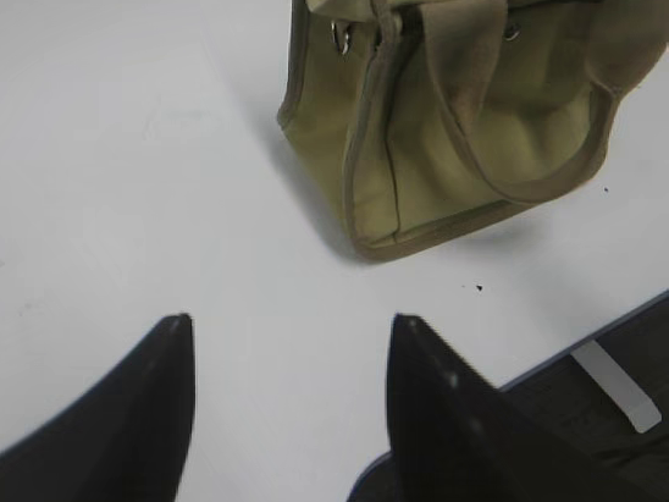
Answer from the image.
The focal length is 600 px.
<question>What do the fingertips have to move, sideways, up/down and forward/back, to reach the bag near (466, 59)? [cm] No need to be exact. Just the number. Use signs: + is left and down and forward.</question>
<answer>(-9, -4, +19)</answer>
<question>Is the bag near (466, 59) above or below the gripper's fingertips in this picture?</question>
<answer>above</answer>
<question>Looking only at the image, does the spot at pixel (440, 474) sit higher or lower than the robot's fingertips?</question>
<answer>lower</answer>
